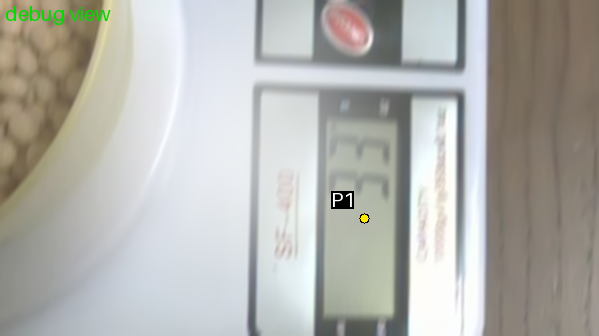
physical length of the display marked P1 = 5.2 cm.
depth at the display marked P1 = 17.5 cm.
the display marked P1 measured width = 2.0 cm.
